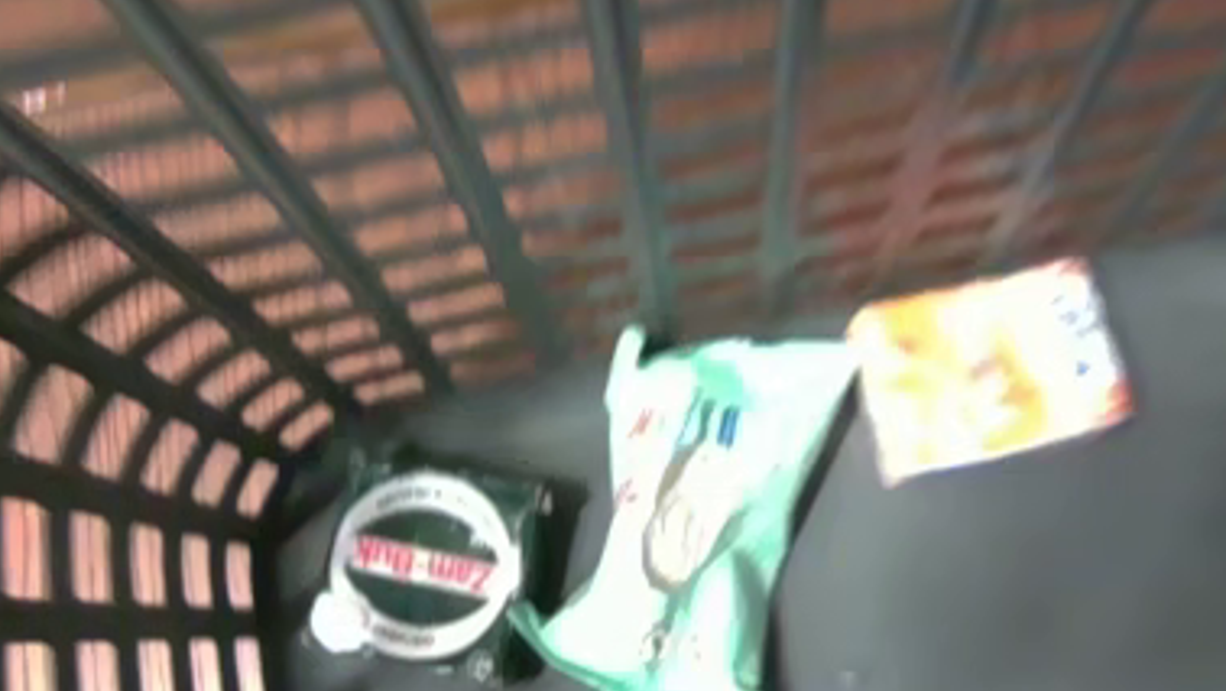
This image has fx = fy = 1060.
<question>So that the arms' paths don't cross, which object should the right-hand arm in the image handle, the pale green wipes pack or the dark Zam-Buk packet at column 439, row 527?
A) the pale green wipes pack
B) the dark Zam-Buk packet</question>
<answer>A)</answer>
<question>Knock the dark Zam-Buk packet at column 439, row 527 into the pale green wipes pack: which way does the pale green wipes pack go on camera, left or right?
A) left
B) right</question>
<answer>B)</answer>
